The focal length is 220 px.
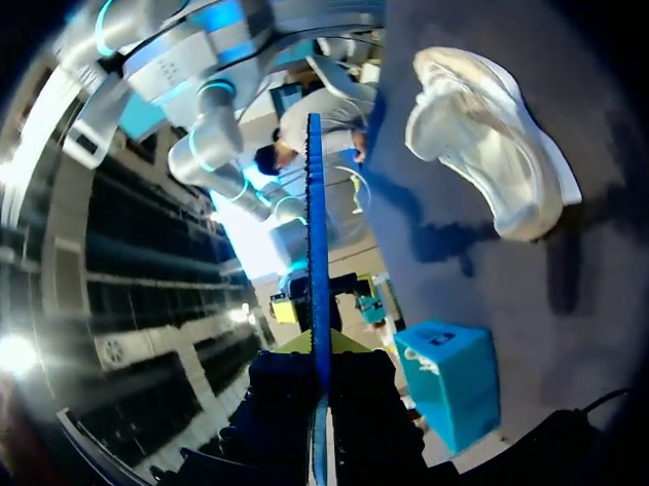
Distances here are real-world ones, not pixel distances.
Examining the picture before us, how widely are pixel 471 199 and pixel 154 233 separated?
16.482 ft

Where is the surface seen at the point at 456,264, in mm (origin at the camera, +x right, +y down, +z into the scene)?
(291, 47, 417)

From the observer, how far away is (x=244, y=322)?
231.40 inches

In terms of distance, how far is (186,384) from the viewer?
293.1 cm

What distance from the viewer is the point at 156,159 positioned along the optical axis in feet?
12.482

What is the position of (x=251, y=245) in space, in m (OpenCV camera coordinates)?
(-0.705, 0.019, 2.024)

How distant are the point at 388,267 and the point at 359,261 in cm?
142.9

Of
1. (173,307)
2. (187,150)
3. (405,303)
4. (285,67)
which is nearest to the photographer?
(187,150)

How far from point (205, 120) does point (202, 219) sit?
602.1 cm

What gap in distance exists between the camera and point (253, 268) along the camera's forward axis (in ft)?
6.954

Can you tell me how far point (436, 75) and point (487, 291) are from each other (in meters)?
0.370

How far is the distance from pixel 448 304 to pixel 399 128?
46.5cm

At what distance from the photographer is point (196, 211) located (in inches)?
209.26

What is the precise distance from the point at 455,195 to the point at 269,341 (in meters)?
6.947

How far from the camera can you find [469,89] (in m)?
0.135

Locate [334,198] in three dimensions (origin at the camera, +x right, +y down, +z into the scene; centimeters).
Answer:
(11.0, -47.3, 229.8)

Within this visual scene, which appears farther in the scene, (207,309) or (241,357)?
(241,357)

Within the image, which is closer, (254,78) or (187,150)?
(187,150)

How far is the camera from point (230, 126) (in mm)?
419

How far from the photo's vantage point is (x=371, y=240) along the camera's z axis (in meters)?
2.388

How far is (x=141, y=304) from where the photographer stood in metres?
2.722

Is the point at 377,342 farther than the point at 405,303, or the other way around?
the point at 377,342

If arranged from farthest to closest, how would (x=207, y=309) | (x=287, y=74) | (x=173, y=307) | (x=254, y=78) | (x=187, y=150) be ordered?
(x=207, y=309) → (x=173, y=307) → (x=287, y=74) → (x=254, y=78) → (x=187, y=150)
